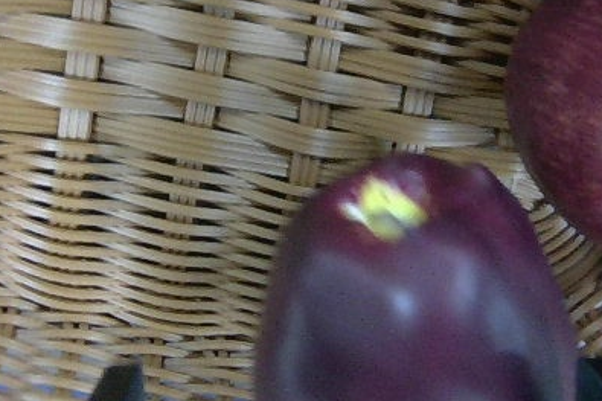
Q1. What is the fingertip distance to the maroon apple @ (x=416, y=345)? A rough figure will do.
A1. 2 centimetres

